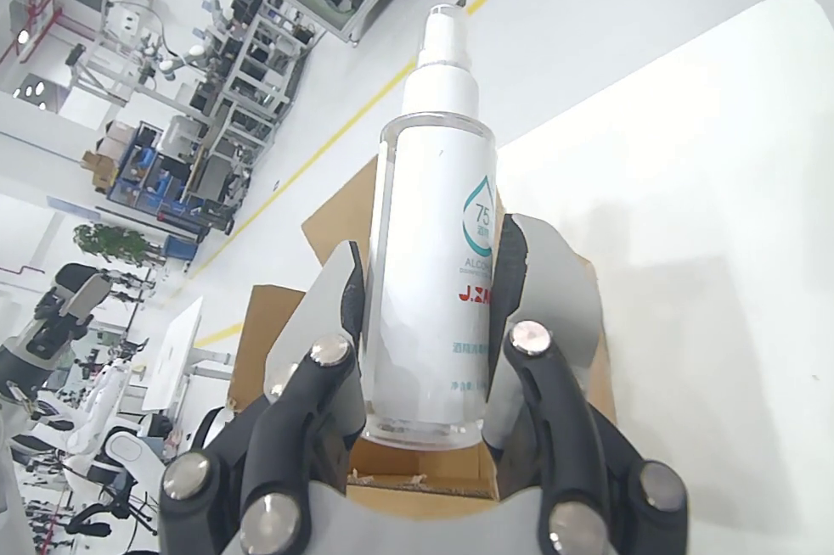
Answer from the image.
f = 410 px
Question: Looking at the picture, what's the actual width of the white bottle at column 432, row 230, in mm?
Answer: The span of the white bottle at column 432, row 230 from edge to edge is 35 millimetres.

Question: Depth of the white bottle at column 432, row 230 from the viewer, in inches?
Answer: The depth of the white bottle at column 432, row 230 is 4.4 inches.

